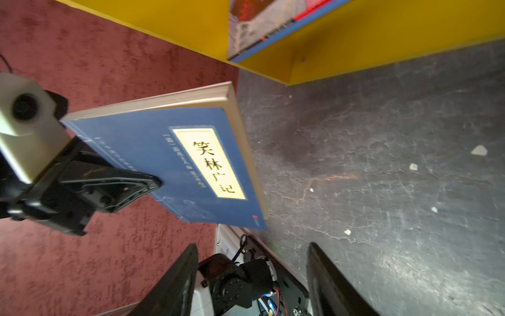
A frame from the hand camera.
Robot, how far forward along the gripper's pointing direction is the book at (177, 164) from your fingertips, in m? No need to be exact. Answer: 0.07 metres
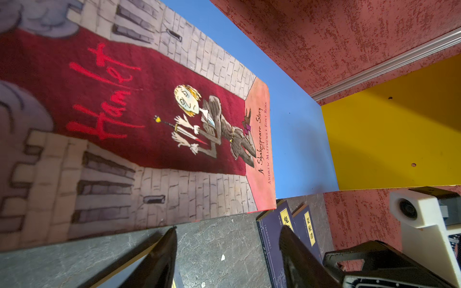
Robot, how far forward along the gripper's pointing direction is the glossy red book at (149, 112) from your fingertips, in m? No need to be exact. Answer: 0.03 metres
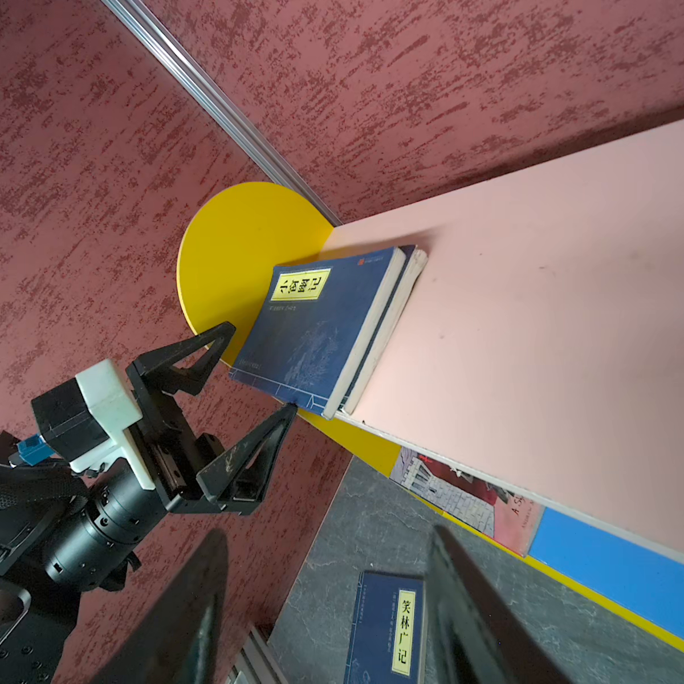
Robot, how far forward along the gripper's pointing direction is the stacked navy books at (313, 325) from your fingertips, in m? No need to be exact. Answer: 0.23 metres
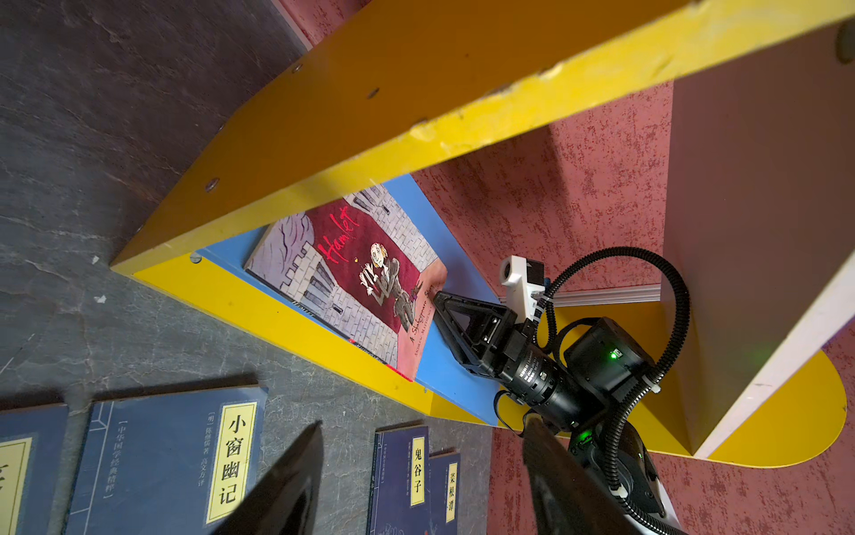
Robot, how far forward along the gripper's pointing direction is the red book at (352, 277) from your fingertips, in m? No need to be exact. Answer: 0.16 metres
